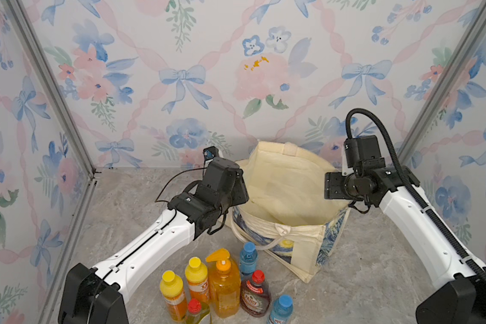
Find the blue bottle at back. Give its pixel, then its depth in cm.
(248, 258), 85.9 cm
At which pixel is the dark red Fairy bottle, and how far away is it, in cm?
(255, 298), 80.3 cm
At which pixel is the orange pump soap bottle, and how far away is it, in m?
(225, 279), 0.791 m
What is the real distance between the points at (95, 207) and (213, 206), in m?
0.66
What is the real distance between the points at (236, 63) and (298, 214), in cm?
50.5
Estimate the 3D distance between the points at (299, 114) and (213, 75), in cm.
32.5
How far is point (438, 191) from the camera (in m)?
1.03
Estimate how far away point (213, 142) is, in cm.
118.7
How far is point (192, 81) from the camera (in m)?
1.00
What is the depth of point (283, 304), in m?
0.74
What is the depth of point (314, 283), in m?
0.94
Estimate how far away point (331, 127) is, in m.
1.13
